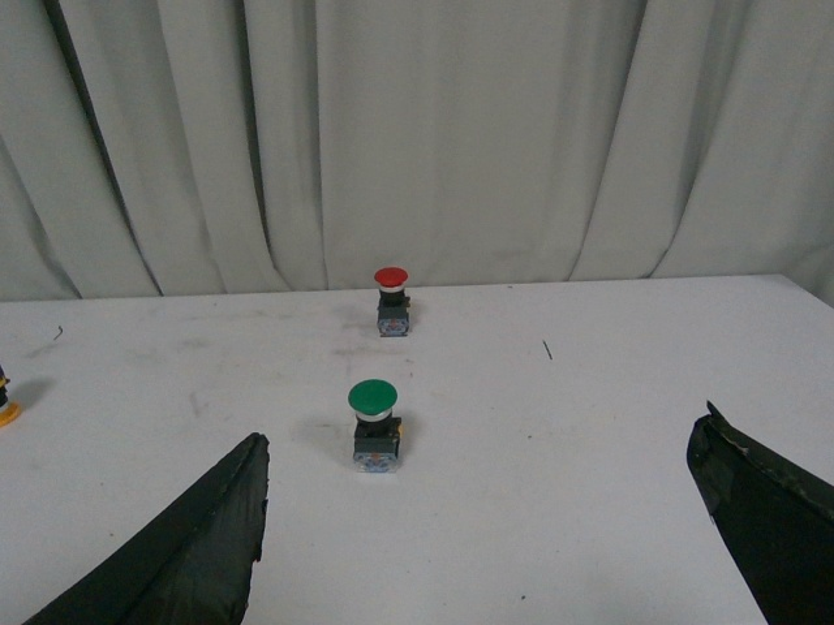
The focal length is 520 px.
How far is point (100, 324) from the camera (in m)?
0.64
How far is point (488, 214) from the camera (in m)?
0.64
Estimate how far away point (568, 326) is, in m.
0.62
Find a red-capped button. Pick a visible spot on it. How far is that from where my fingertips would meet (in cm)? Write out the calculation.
Where the fingertips would meet: at (458, 435), depth ≈ 10.0 cm
Red-capped button: at (388, 276), depth ≈ 58.1 cm
Forward = object depth − fingertip depth = 58.1 − 10.0 = 48.1 cm
Right of the fingertips ≈ -4.0 cm
Down from the fingertips ≈ -6.9 cm
Total distance = √(forward² + right² + down²) = √(48.1² + (-4.0)² + (-6.9)²) = 48.8 cm
